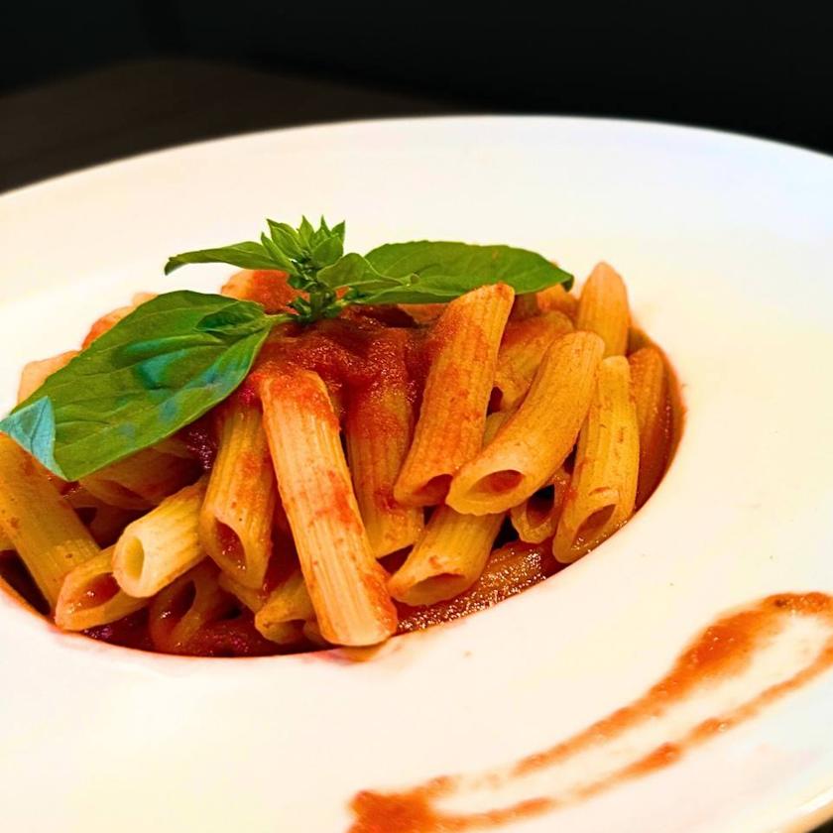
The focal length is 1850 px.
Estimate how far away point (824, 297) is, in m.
0.377
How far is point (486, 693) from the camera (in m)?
0.278
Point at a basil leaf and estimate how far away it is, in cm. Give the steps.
Location: (468, 264)
Opposite edges: (368, 255), (573, 276)
Size in pixels = √((573 - 368)² + (276 - 255)²) = 206 px
Real size ≈ 4.0 cm
Distance = focal length · real size / size in pixels = 1850 · 4.0 / 206 = 35.9 cm
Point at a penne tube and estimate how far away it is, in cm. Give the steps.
Location: (323, 511)
Opposite edges: (283, 373), (364, 645)
Size in pixels = √((364 - 283)² + (645 - 373)²) = 284 px
Real size ≈ 4.6 cm
Distance = focal length · real size / size in pixels = 1850 · 4.6 / 284 = 30.0 cm
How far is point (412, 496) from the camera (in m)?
0.313
